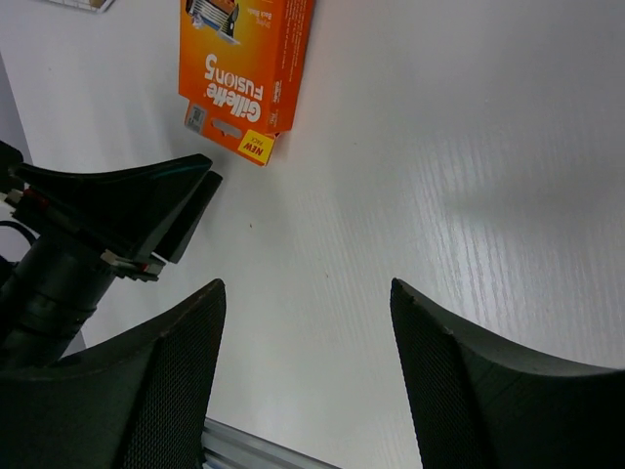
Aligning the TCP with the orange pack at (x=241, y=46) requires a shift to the left.
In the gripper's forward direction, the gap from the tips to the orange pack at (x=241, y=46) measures 7 inches.
